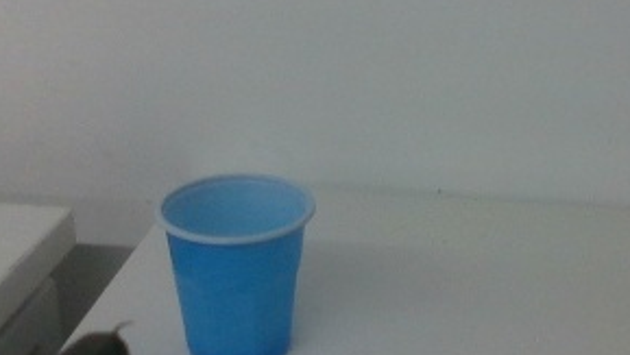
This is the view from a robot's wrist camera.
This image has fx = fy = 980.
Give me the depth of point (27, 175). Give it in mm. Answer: Around 713 millimeters
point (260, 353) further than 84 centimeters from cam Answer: No
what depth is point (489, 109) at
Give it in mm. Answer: Around 627 millimeters
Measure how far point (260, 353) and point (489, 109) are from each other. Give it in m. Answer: Around 0.24 meters
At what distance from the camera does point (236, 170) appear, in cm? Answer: Around 68 centimeters
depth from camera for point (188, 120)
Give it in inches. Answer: Around 26 inches
